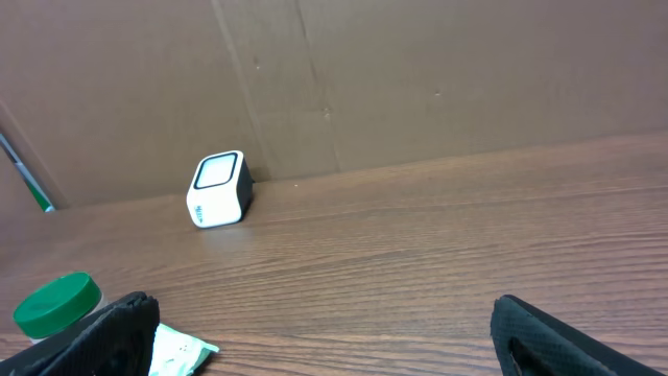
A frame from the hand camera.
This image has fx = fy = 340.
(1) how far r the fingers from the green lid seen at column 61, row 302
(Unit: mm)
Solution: approximately 349 mm
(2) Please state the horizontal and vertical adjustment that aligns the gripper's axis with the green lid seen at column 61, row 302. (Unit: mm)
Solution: left: 258 mm, down: 162 mm
